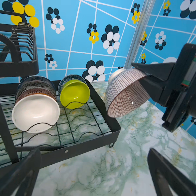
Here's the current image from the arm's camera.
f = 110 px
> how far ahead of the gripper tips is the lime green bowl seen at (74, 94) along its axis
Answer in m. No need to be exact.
0.33
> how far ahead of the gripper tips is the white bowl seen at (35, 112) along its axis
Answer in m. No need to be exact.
0.22
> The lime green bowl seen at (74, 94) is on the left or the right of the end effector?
left
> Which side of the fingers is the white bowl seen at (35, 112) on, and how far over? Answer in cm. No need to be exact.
left by 18
